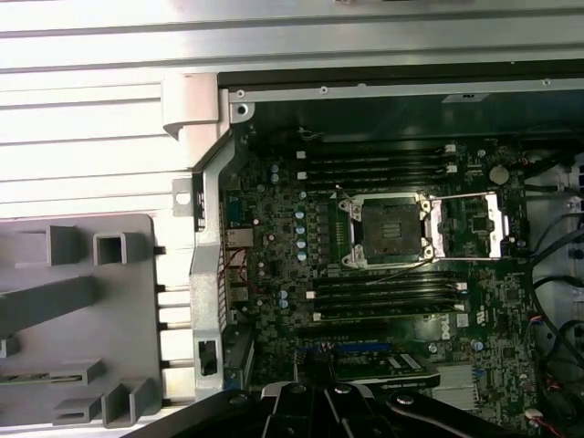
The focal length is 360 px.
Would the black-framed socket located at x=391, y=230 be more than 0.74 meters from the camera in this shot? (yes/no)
no

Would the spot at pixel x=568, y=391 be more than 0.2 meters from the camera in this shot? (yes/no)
yes

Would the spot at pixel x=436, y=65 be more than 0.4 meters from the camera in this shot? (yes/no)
no

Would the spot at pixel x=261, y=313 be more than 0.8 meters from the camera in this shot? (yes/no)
no

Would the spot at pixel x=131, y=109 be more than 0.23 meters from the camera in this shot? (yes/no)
yes

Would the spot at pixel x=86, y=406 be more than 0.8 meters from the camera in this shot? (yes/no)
no

